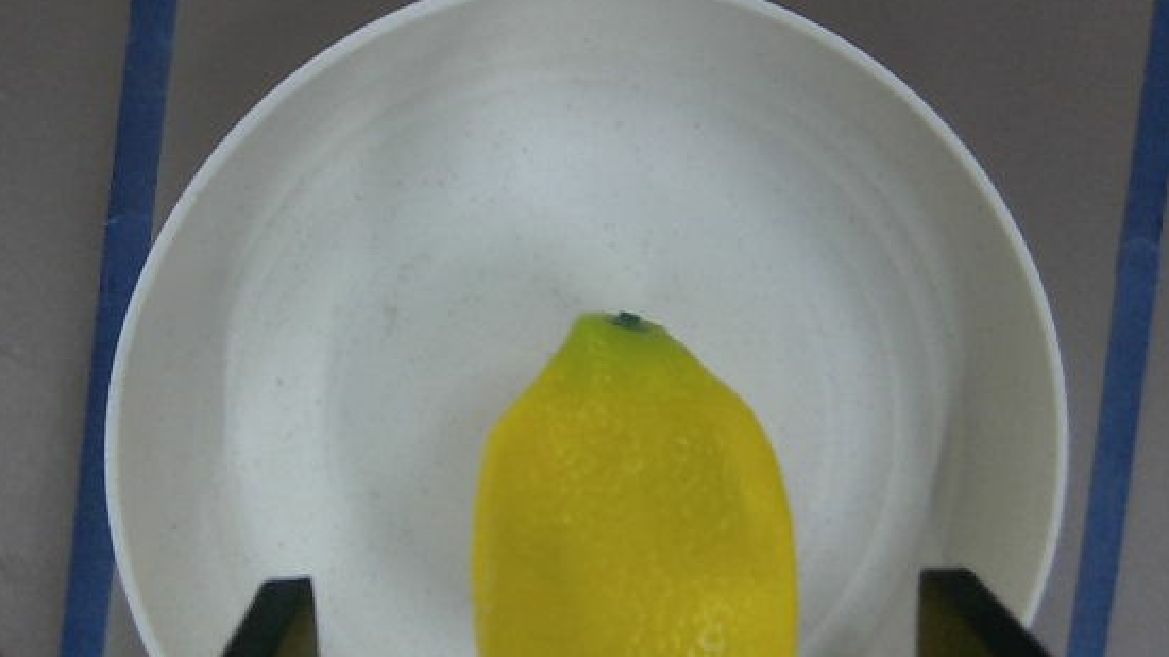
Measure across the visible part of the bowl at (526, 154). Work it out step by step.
Physical size ~ 19.2 cm
Edge pixels: (117, 360), (1059, 360)
Apparent size = 1059 - 117 = 942 px
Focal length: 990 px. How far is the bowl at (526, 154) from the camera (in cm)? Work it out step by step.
Distance from the camera = focal length * physical size / apparent size = 990 * 19.2 / 942 = 20.2 cm
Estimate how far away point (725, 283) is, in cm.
22.5
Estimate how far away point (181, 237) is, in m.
0.195
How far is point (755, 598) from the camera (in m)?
0.163
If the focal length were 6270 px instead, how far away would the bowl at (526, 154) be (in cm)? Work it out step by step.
Distance from the camera = focal length * physical size / apparent size = 6270 * 19.2 / 942 = 127.8 cm
